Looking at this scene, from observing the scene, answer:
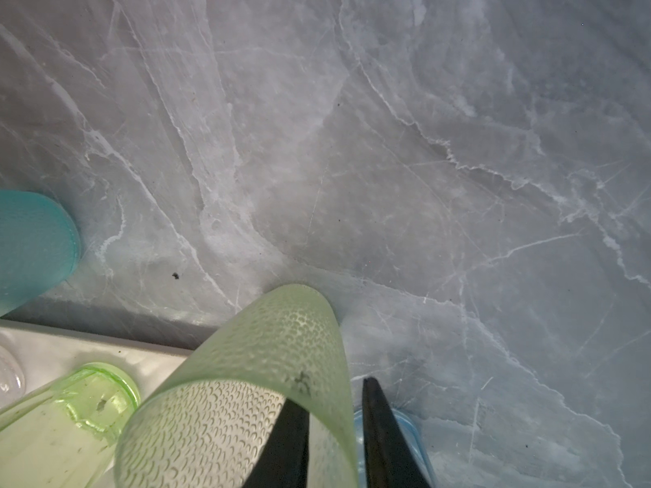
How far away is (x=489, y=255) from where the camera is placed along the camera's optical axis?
16.2 centimetres

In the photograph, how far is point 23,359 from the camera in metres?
0.206

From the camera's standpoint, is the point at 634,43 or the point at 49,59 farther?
the point at 49,59

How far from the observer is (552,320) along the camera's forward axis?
167 mm

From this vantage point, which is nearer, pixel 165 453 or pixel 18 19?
pixel 165 453

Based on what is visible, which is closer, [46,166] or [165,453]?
[165,453]

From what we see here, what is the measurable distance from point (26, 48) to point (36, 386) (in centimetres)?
20.8

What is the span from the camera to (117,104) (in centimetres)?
16.3

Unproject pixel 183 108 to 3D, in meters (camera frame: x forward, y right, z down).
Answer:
(0.160, -0.081, -0.073)

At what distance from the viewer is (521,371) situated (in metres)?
0.177

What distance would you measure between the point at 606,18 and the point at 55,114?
30.7cm

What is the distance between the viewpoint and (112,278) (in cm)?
18.9

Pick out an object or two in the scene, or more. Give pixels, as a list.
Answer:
- frosted green glass [255, 380]

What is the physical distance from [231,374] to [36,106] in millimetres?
200

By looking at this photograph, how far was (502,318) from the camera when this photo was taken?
0.558 ft

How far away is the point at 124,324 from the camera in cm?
19.6

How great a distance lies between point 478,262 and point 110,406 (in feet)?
0.813

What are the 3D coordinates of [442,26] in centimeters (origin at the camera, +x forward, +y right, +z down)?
(13.8, 6.2, -10.7)
